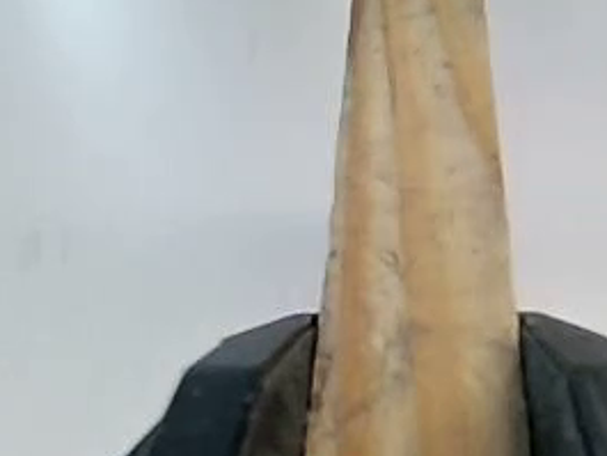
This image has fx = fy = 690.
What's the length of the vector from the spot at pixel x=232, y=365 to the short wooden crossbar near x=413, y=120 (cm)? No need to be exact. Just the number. 6
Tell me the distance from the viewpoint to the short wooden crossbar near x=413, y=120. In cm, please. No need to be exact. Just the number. 12
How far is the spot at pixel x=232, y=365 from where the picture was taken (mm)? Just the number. 79
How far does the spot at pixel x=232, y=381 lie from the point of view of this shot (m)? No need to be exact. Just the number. 0.08
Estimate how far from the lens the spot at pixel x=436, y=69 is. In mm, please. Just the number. 130
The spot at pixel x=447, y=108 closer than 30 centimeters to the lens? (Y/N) Y.
